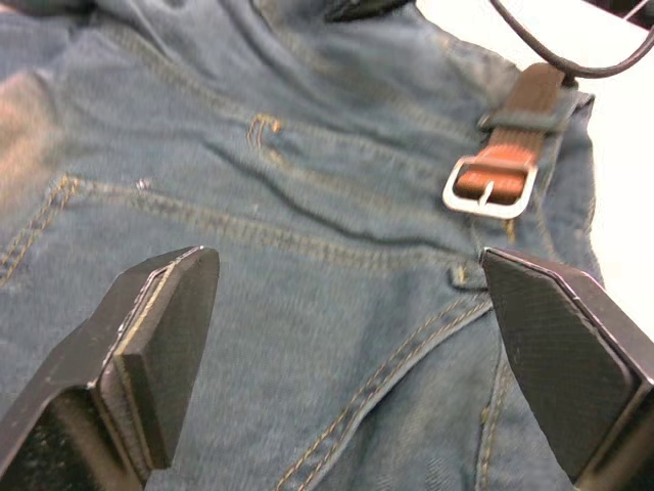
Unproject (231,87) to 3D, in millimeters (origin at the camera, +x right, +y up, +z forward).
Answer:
(-60, 100, 255)

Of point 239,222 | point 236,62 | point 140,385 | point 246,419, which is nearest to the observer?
point 140,385

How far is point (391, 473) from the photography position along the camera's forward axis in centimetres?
13.2

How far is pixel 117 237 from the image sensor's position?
185 mm

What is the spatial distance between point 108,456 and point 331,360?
11.1 cm

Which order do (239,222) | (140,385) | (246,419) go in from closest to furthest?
1. (140,385)
2. (246,419)
3. (239,222)

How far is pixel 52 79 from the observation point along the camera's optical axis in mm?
245

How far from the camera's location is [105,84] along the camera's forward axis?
246mm

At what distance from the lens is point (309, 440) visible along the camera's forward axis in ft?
0.464

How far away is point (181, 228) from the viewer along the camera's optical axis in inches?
7.60

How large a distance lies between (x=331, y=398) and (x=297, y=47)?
0.810 feet

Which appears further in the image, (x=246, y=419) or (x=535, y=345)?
(x=246, y=419)

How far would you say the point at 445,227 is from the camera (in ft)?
0.676

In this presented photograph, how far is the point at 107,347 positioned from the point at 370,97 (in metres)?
0.251

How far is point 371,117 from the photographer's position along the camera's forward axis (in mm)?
259

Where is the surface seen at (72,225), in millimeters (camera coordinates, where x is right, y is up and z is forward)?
(-118, 9, 185)

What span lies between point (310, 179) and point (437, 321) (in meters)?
0.102

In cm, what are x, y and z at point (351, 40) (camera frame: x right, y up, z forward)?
(2.0, 15.9, 31.1)

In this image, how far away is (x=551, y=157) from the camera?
244 mm

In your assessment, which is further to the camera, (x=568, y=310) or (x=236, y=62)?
(x=236, y=62)

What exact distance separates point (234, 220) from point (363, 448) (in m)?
0.117

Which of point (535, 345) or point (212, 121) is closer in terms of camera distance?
point (535, 345)

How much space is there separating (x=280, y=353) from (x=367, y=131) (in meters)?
0.150
